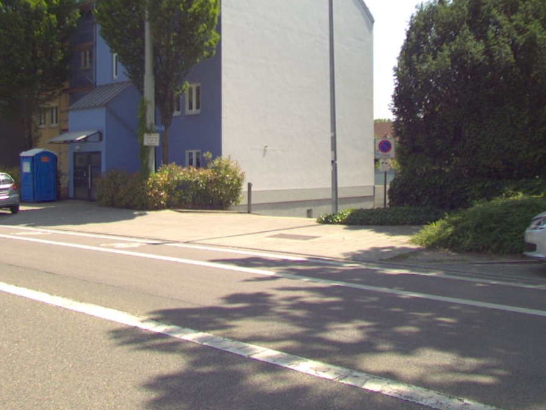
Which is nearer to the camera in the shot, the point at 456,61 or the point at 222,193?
the point at 456,61

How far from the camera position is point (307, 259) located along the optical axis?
36.1 ft

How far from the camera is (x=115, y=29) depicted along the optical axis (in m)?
21.4

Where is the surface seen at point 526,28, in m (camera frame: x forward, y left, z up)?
(14.99, -6.26, 4.24)

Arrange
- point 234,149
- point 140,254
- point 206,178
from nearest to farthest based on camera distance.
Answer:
1. point 140,254
2. point 206,178
3. point 234,149

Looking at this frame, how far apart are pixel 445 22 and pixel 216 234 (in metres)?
8.04

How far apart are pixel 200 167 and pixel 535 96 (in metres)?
13.6

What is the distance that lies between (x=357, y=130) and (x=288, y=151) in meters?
5.84

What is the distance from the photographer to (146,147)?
21300 millimetres

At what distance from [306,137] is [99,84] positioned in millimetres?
9846

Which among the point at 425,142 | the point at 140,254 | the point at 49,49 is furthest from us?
the point at 49,49

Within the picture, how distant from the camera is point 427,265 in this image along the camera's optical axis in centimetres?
1013

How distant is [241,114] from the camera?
24.9m

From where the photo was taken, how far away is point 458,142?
16.0 meters

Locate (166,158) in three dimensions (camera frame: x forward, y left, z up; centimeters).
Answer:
(2313, 407, 175)

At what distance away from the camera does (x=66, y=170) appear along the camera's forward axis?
31.6m

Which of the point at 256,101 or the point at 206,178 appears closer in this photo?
the point at 206,178

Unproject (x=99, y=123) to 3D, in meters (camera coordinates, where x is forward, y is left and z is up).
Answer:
(25.21, 7.30, 3.29)

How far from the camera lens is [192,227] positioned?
54.6 ft

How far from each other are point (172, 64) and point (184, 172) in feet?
12.7

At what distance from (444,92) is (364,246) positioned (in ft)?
17.3

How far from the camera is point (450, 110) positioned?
16144 mm

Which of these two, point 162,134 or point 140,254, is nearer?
point 140,254
